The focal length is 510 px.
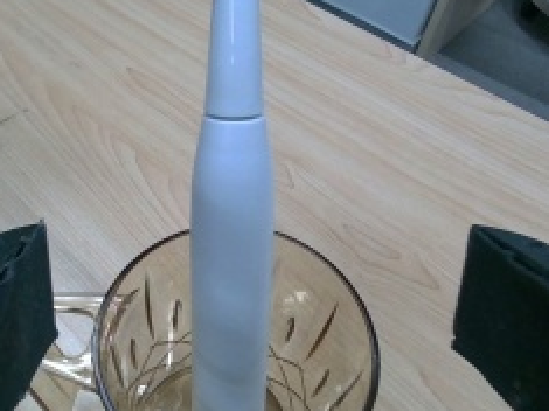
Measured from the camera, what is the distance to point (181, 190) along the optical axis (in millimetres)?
297

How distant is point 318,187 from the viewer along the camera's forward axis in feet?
1.039

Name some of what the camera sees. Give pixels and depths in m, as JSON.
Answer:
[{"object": "toothbrush", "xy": [227, 227], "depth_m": 0.133}, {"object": "mug", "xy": [330, 342], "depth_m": 0.168}]

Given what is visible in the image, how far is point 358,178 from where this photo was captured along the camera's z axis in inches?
12.86

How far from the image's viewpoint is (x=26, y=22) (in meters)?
0.382

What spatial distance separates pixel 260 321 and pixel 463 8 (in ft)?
5.060

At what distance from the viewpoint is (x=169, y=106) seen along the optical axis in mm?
344

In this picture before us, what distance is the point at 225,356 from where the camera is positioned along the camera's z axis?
0.491ft

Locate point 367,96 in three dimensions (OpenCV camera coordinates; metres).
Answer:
(0.066, -0.079, 0.382)

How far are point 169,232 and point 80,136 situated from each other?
0.095 m

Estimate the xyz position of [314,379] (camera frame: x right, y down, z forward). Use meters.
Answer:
(0.014, 0.063, 0.184)

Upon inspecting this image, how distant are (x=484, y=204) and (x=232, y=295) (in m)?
0.235

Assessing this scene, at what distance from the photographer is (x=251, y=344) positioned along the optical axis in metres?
0.150

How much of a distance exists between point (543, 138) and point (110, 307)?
0.344 metres

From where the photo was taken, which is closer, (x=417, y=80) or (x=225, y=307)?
(x=225, y=307)

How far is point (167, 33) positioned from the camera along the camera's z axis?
1.306ft

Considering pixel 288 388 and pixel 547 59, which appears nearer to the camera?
pixel 288 388

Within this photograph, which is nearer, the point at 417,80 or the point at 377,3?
the point at 417,80
